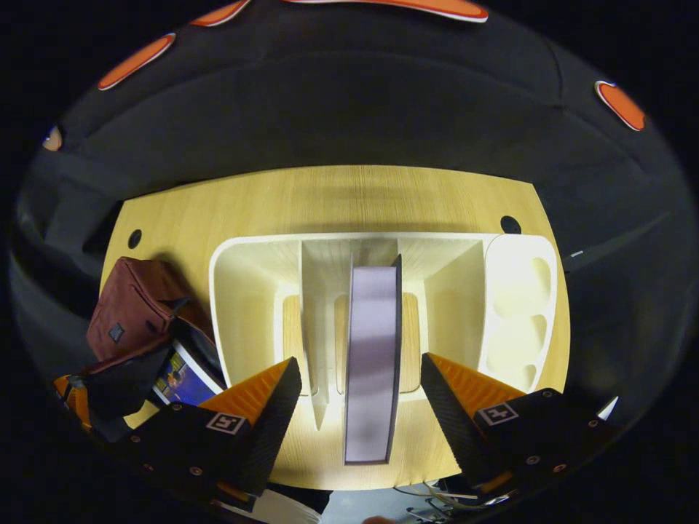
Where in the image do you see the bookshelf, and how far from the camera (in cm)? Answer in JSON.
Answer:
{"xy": [247, 291], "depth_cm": 25.6}

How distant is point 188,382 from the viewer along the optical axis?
26.9 centimetres

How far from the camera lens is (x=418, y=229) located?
40.0cm

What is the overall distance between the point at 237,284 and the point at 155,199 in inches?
17.82

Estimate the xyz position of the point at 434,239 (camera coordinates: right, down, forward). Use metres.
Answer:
(0.073, -0.022, 0.192)

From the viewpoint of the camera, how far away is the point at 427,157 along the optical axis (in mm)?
355

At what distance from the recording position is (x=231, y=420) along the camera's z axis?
0.06m

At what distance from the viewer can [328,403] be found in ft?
1.01

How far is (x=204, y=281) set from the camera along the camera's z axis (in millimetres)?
362

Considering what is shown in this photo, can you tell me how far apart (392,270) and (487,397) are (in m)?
0.10

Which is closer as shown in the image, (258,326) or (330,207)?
(258,326)

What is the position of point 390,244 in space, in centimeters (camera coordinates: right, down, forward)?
(3.6, -1.7, 20.0)

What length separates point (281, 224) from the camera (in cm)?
39.9

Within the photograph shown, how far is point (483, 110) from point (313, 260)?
0.29m

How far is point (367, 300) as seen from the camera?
0.13 metres

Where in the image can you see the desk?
(320, 429)

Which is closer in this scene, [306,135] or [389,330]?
[389,330]

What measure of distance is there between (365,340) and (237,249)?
150 mm

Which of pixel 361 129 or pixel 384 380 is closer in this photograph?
pixel 384 380
